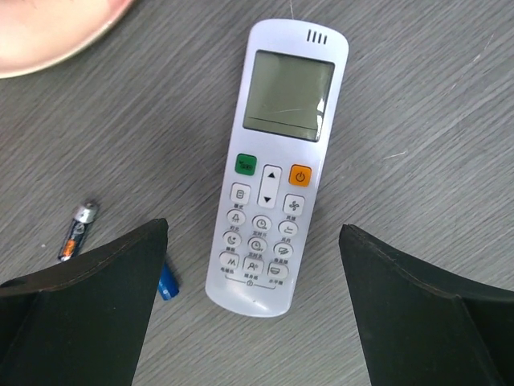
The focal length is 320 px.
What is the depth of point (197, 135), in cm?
17.1
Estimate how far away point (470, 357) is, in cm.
6.2
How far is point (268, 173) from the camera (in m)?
0.148
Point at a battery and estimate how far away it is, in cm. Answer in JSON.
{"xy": [86, 212], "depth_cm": 17.4}
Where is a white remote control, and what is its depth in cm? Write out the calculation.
Pixel: (295, 60)
Endpoints: (239, 313), (303, 21)
Span in pixels = √((303 − 239)² + (313 − 21)²) = 299 px
Real span ≈ 14.4 cm
Depth = focal length × real span ÷ span in pixels = 320 × 14.4 ÷ 299 = 15.4 cm
